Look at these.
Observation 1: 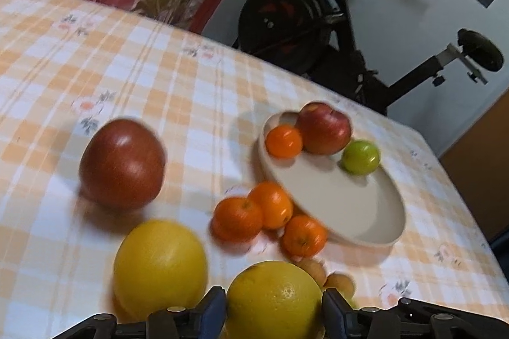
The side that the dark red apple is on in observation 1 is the left.
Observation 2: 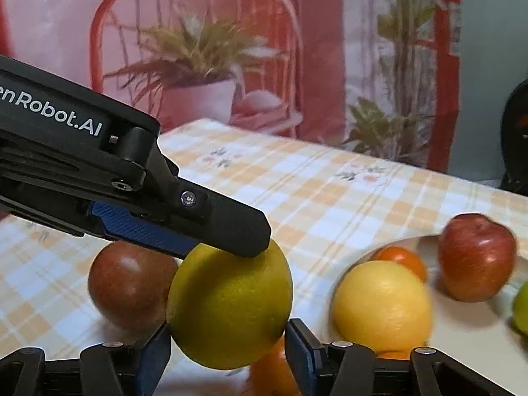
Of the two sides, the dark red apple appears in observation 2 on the left.
